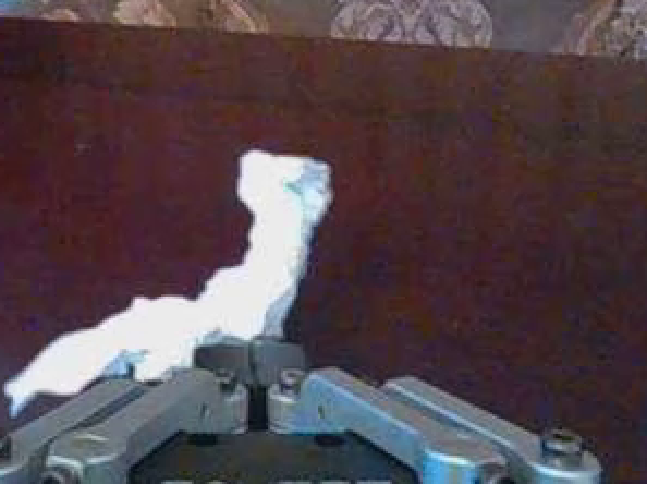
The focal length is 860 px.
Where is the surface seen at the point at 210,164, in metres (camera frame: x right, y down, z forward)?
(-0.047, -0.032, 0.346)

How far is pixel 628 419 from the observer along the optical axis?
23.9cm

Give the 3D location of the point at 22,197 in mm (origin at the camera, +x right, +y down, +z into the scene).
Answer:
(-120, -18, 330)

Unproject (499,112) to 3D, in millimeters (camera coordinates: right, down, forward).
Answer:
(74, -56, 374)

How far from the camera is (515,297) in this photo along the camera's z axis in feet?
0.91

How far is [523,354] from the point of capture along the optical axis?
25.8 centimetres

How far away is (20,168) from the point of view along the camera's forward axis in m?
0.35

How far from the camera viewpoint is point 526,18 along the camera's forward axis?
4.230 feet

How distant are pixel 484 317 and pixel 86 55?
0.27m

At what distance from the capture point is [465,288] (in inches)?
11.13

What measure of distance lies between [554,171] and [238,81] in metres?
0.16

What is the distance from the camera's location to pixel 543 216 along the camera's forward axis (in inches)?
12.33

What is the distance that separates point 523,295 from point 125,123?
0.20 meters

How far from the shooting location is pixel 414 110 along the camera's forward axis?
1.244 feet

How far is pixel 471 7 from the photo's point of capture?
129.9 cm
